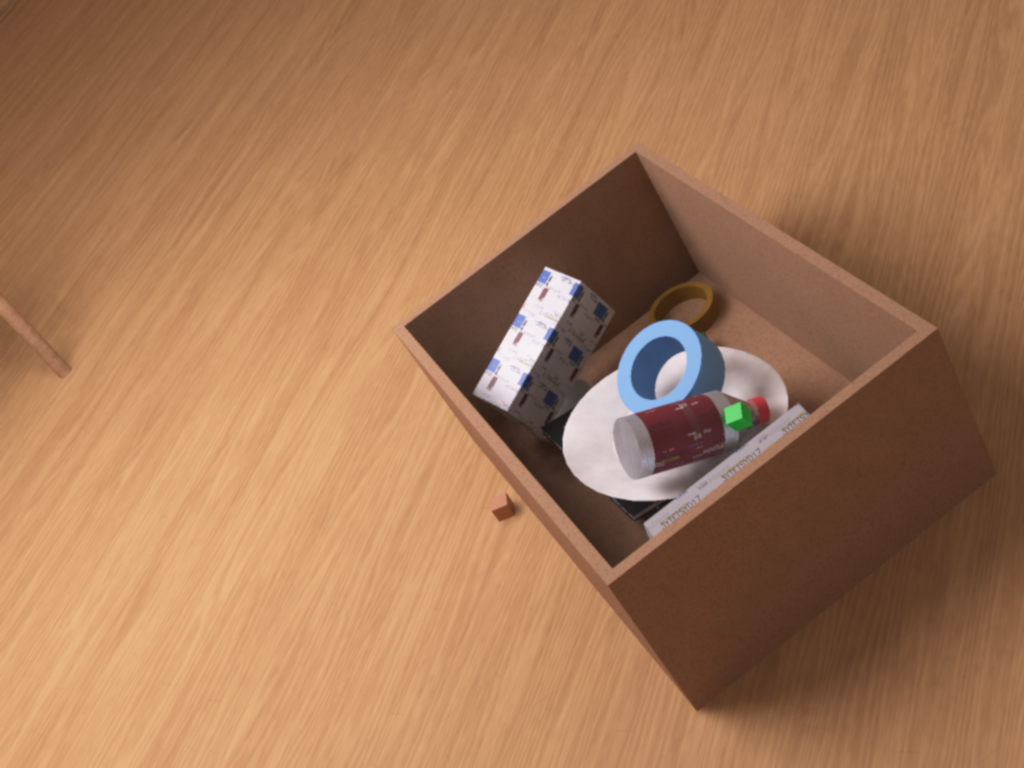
Is the cube at pixel x=738, y=416 less than 90 centimeters away from where the picture was taken?
(1) No
(2) Yes
Answer:
(1)
Checking: how far is the bottle at pixel x=681, y=433 from my camera right now?
(1) 150 centimeters
(2) 66 centimeters
(3) 44 centimeters
(4) 100 centimeters
Answer:
(1)
Which of these two is further from the camera: the spot at pixel x=466, y=51, the spot at pixel x=466, y=684?
(1) the spot at pixel x=466, y=684
(2) the spot at pixel x=466, y=51
Answer:
(2)
